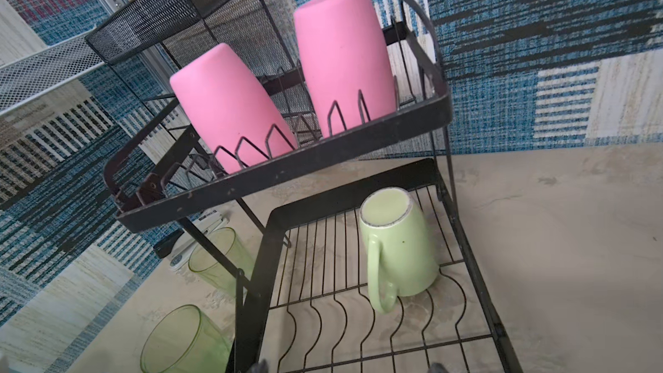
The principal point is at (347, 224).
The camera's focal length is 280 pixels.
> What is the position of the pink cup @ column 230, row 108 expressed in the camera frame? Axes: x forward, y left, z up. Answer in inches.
9.5, 3.9, 3.6
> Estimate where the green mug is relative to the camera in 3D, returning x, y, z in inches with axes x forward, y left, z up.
12.3, -2.4, -1.8
